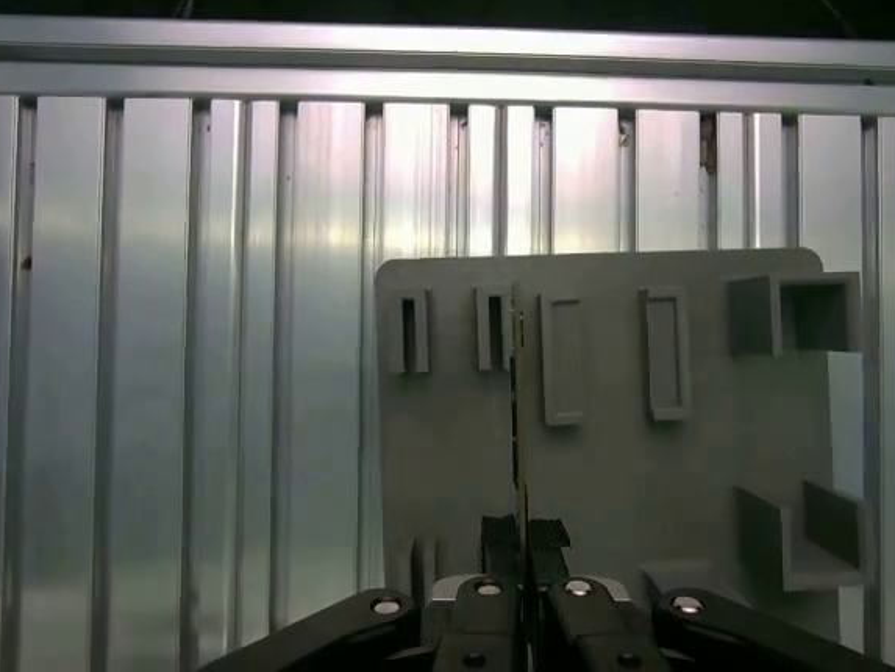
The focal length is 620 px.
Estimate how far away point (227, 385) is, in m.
0.28
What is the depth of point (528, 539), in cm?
14.2
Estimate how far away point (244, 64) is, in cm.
28.8
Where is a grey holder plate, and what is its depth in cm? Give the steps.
Position in the image: (675, 405)
Edges: (383, 453), (828, 442)
Span in the image = sqrt((828 - 383)^2 + (453 - 442)^2) = 445 px
Real span ≈ 20.3 cm
Distance = focal length * real span / span in the image = 620 * 20.3 / 445 = 28.3 cm
